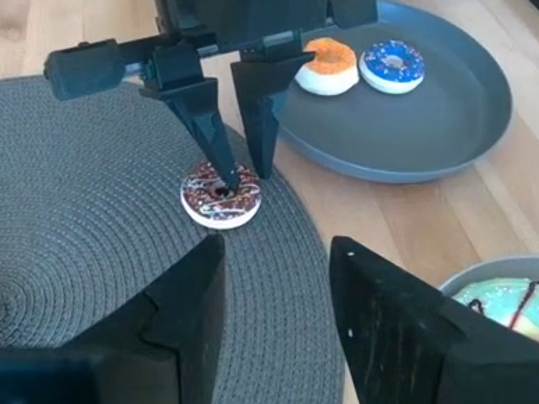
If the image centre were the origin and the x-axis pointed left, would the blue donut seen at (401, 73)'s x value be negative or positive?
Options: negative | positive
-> negative
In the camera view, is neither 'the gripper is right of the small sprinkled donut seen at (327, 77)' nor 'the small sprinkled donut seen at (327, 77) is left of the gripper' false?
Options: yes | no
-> no
